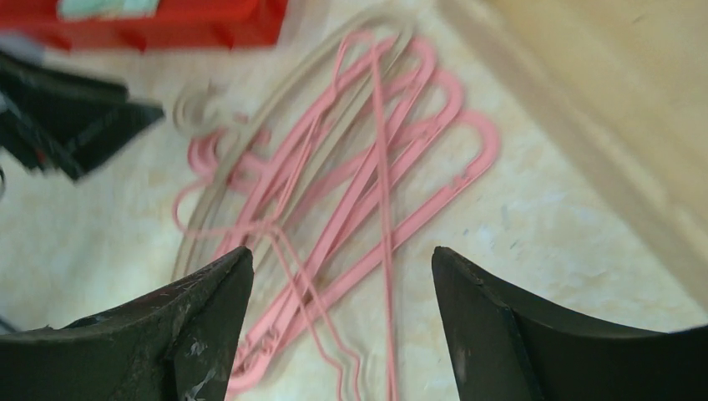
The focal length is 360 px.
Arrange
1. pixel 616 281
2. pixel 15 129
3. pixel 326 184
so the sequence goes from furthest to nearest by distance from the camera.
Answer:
pixel 326 184 → pixel 616 281 → pixel 15 129

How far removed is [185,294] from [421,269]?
0.917 ft

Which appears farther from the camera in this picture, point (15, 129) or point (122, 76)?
point (122, 76)

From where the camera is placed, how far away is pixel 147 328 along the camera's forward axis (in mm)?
70

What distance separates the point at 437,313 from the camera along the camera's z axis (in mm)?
333

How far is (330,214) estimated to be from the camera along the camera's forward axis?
0.384m

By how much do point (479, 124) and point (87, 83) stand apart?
1.219ft

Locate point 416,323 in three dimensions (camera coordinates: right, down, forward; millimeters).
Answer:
(57, 112, 335)

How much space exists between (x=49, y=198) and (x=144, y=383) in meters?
0.574

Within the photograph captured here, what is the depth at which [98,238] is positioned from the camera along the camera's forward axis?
1.492 ft

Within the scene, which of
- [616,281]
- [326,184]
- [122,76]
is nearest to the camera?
[616,281]

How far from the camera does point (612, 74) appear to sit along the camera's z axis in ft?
1.119

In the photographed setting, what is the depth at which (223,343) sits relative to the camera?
0.367 feet

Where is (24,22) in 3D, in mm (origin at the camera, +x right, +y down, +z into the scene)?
(-450, -246, 489)

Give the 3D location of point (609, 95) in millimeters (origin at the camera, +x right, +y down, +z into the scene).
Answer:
(241, -101, 337)

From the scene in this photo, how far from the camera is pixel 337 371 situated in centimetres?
34.2

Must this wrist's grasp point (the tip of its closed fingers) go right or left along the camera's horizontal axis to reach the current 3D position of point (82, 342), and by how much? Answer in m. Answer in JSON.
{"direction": "left", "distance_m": 0.037}

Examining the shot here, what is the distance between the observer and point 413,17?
16.40 inches

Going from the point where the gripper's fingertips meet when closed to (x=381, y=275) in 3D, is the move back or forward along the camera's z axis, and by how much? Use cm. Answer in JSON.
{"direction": "forward", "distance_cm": 20.6}

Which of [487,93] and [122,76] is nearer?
[487,93]

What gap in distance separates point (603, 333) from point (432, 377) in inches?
11.54

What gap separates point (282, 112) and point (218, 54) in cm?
14.1

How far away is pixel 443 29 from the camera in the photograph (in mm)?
404

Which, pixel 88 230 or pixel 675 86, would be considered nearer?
pixel 675 86

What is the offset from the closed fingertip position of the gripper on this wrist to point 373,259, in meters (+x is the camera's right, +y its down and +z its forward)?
(0.023, 0.034, 0.203)

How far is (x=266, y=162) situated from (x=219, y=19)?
16.2 centimetres

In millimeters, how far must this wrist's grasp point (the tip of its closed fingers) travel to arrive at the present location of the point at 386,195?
214
